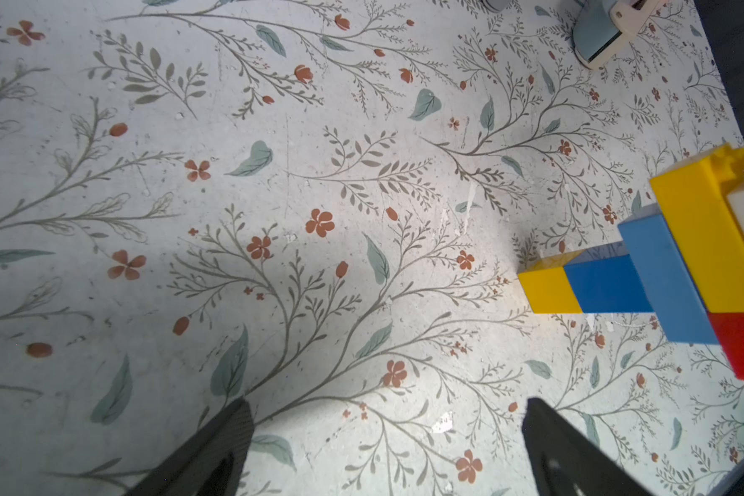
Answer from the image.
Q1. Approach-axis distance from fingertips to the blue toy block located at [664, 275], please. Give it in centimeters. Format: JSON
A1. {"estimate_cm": 5.7}

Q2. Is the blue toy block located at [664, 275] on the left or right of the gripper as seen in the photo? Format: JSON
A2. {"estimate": "right"}

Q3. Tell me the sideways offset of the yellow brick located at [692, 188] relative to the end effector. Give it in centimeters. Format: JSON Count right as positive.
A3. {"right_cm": 13.0}

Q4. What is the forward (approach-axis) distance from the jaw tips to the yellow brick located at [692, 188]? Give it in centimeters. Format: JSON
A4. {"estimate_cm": 5.6}

